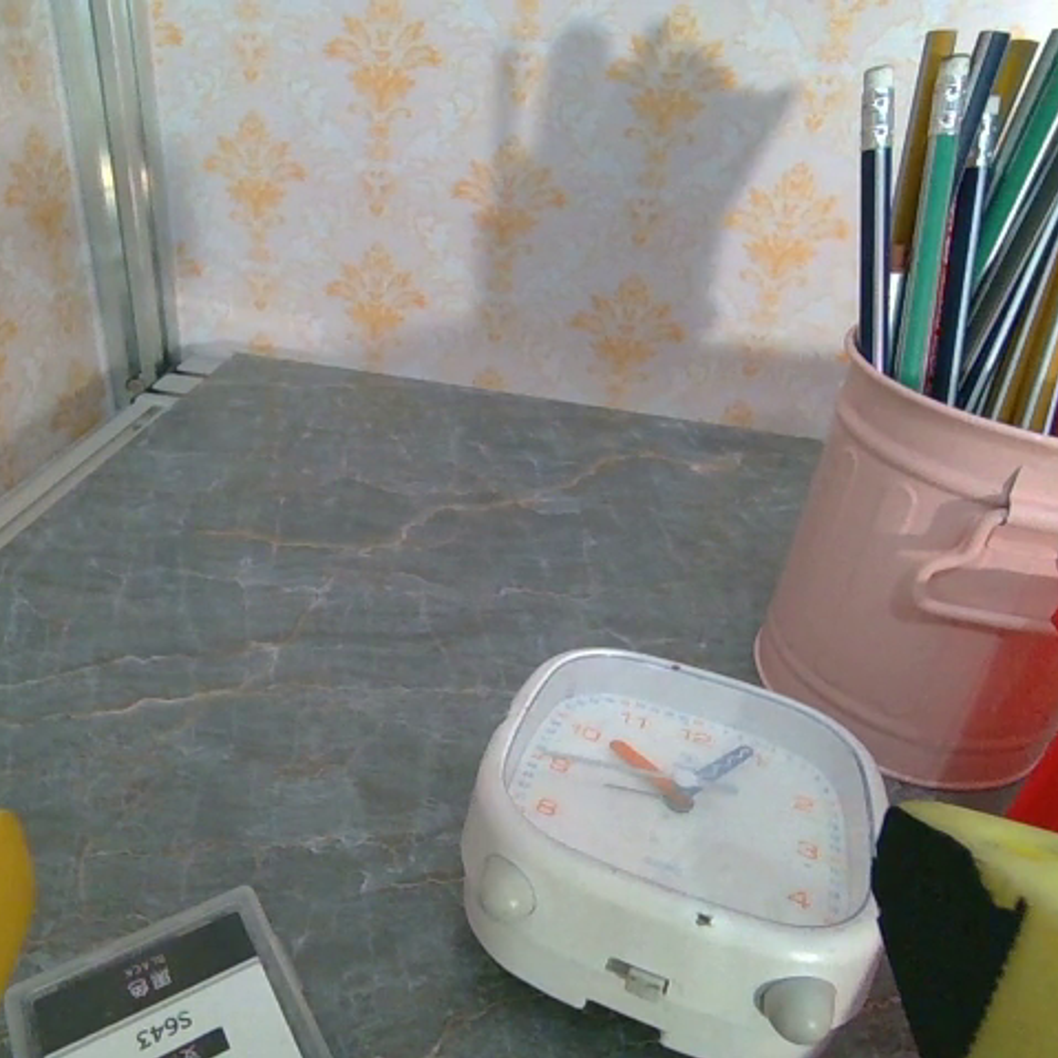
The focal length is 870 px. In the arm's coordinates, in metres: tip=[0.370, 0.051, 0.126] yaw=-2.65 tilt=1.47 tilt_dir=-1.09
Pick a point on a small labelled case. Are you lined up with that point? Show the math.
Small labelled case: at (166, 1006)
Going straight down, the gripper lands: below the image
Error right in the image ≈ -0.050 m
Error up in the image ≈ 0.042 m
Image right, in the arm's axes = (cos(yaw), sin(yaw)) = (cos(-2.65), sin(-2.65)) = (-0.882, -0.472)
Image up, in the arm's axes = (-sin(yaw), cos(yaw)) = (0.472, -0.882)
Move = error right × image right + error up × image up = -0.050 × (-0.882, -0.472) + 0.042 × (0.472, -0.882) = (0.064, -0.013) m
Goal = tip + move = (0.370, 0.051) + (0.064, -0.013) = (0.434, 0.038) m
Distance to move = √(0.064² + (-0.013)²) = 0.065 m
Lined up (within 0.02 m)? 0.065 ≥ 0.02, so no
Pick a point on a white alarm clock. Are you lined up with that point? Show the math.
White alarm clock: at (685, 829)
Going straight down, the gripper lands: below the image
Error right in the image ≈ 0.062 m
Error up in the image ≈ 0.073 m
Image right, in the arm's axes = (cos(yaw), sin(yaw)) = (cos(-2.65), sin(-2.65)) = (-0.882, -0.472)
Image up, in the arm's axes = (-sin(yaw), cos(yaw)) = (0.472, -0.882)
Move = error right × image right + error up × image up = 0.062 × (-0.882, -0.472) + 0.073 × (0.472, -0.882) = (-0.020, -0.094) m
Goal = tip + move = (0.370, 0.051) + (-0.020, -0.094) = (0.350, -0.043) m
Distance to move = √((-0.020)² + (-0.094)²) = 0.096 m
Lined up (within 0.02 m)? 0.096 ≥ 0.02, so no
